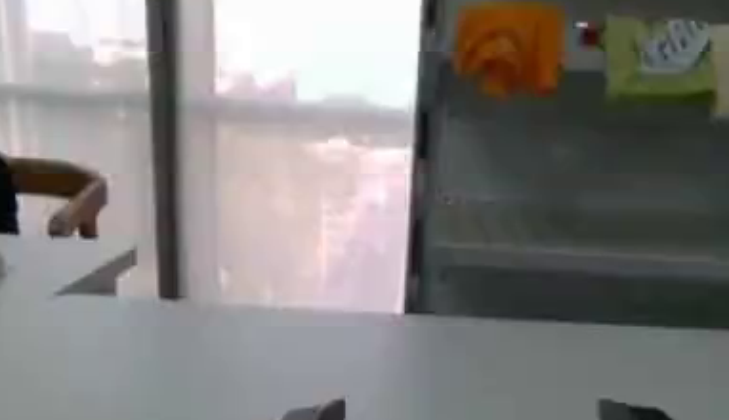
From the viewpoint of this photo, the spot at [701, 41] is one hundred six centimetres away.
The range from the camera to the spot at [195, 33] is one hundred seventy-six centimetres.
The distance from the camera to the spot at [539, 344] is fifty-six centimetres.
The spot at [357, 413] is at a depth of forty-three centimetres.
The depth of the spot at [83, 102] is one hundred eighty-five centimetres.
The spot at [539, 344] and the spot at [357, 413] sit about twenty-one centimetres from each other.
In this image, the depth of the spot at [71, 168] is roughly one hundred seventy centimetres.
